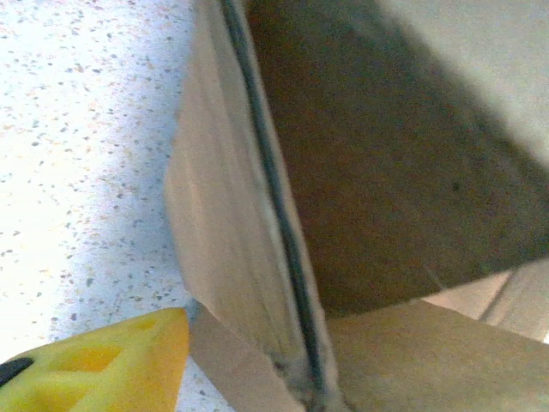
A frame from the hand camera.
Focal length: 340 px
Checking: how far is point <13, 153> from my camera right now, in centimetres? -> About 17.8 centimetres.
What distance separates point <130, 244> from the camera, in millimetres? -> About 188 millimetres.
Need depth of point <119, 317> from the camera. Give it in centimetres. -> About 18.0 centimetres.
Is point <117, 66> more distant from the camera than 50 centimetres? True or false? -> False.
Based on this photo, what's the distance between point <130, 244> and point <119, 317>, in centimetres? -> About 4.0 centimetres.
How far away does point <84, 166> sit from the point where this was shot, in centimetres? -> About 18.8 centimetres.
